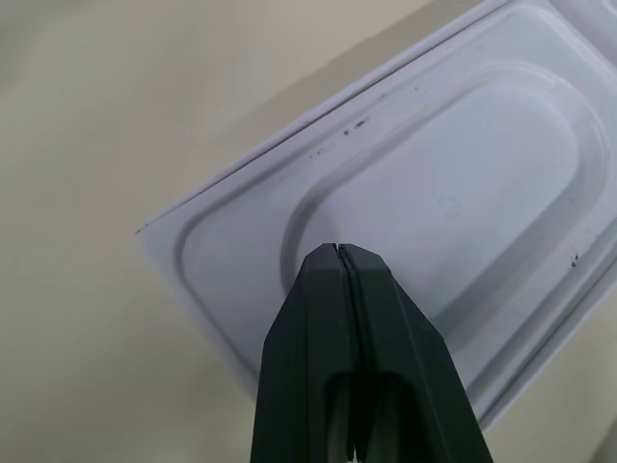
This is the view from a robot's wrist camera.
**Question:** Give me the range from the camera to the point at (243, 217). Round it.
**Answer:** 4 inches

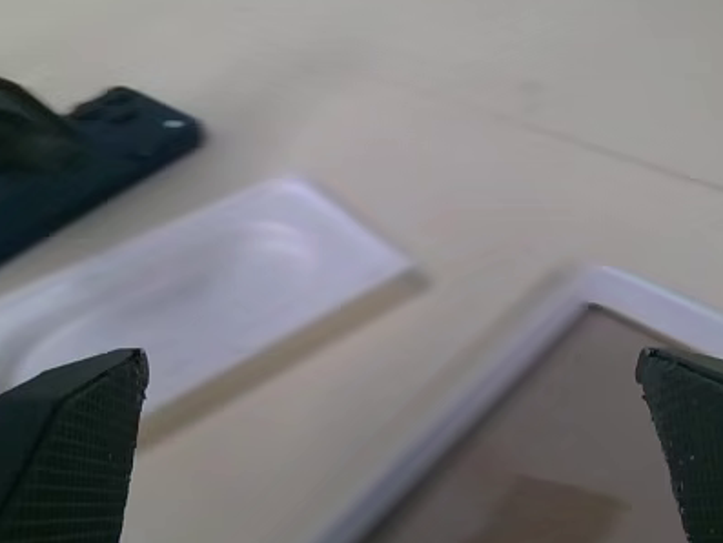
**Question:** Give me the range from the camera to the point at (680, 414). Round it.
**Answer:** 4 inches

